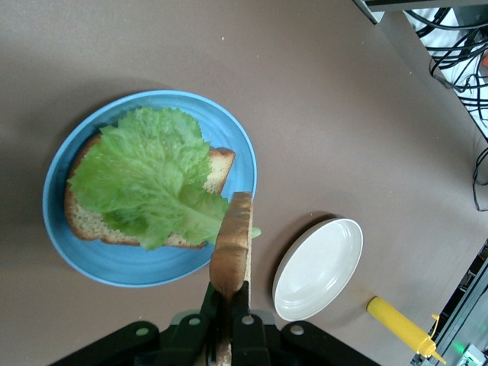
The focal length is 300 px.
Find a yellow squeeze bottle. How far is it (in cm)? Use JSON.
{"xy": [412, 335], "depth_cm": 67.0}
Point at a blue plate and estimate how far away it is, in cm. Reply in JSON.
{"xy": [124, 266], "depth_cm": 29.7}
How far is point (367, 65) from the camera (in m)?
0.399
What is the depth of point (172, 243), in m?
0.310
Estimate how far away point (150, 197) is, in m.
0.256
